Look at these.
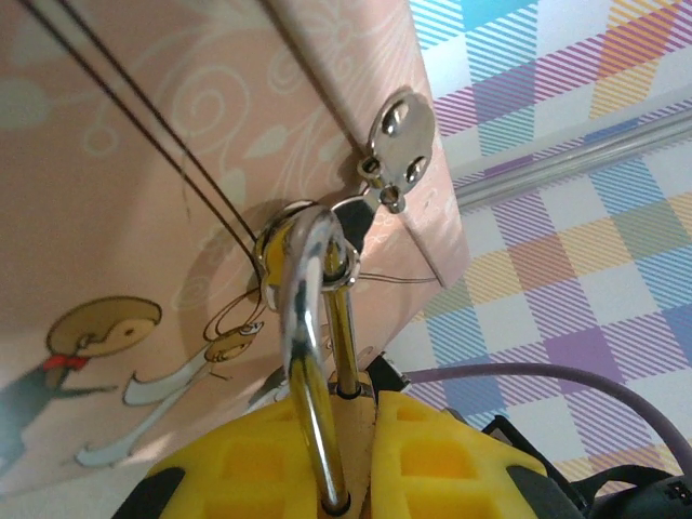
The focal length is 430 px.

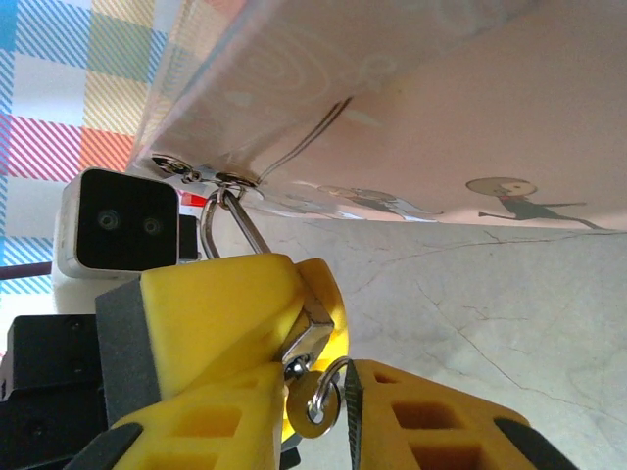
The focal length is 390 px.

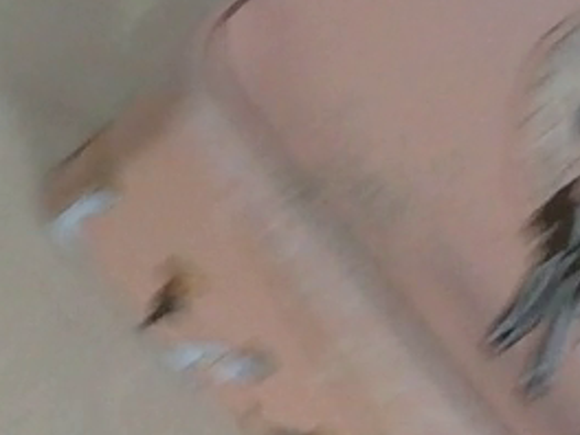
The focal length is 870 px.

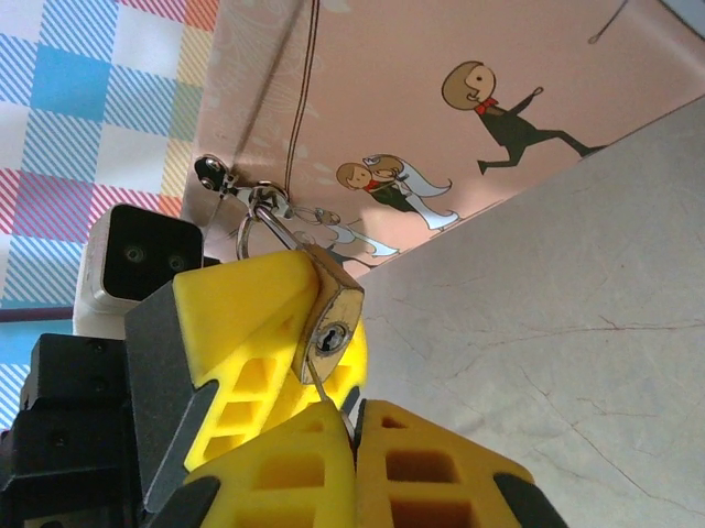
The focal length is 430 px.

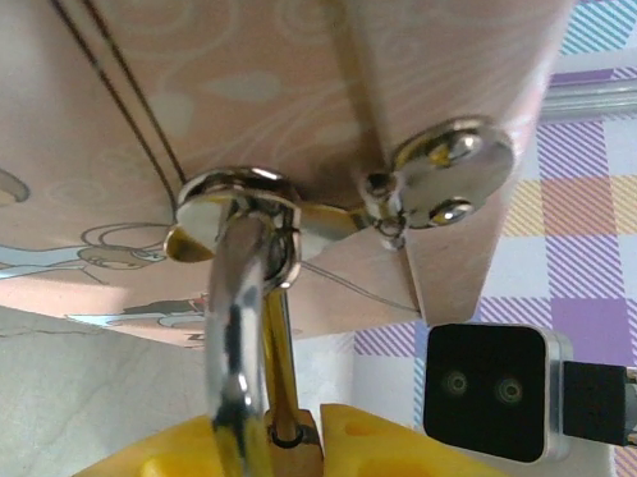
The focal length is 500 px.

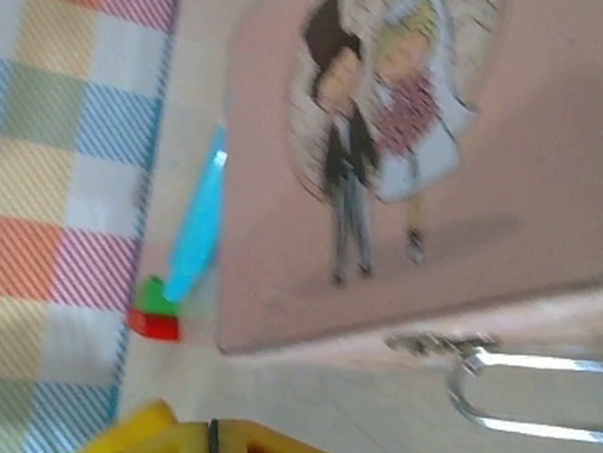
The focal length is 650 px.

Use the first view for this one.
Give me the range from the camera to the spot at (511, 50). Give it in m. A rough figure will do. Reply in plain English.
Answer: The spot at (511, 50) sits about 0.56 m away.
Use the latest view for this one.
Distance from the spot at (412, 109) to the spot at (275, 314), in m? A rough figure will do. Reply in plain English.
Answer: I get 0.10 m.
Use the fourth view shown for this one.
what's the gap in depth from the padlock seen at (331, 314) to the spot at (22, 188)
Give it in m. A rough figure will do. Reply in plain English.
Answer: By about 0.47 m.
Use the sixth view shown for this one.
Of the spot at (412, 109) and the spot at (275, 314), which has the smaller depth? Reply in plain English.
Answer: The spot at (412, 109) is nearer the lens.
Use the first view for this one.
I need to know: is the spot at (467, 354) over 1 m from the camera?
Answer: no
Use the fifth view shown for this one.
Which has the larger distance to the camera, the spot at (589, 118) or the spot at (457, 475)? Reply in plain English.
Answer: The spot at (589, 118) is farther.
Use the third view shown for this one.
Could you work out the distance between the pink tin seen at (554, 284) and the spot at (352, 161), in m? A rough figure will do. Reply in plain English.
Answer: Looks like 0.07 m.
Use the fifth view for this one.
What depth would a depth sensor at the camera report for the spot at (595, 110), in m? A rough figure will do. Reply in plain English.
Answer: Maybe 0.76 m.
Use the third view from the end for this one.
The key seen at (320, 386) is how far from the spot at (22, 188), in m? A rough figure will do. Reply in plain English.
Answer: It comes to 0.65 m.
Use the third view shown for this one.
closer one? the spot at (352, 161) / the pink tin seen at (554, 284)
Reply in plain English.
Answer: The closer one is the spot at (352, 161).
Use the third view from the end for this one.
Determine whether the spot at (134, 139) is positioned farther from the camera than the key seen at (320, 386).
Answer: yes
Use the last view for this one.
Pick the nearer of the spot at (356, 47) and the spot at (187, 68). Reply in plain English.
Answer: The spot at (356, 47), it seems.
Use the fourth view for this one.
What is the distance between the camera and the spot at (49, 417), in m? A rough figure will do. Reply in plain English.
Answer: Estimated at 0.12 m.
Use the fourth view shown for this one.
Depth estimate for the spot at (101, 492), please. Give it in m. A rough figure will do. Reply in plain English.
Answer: Estimated at 0.12 m.
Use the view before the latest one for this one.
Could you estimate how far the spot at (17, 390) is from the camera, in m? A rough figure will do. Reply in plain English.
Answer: The spot at (17, 390) sits about 0.13 m away.
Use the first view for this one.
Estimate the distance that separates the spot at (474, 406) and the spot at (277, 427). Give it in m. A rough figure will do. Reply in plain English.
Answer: Close to 0.69 m.
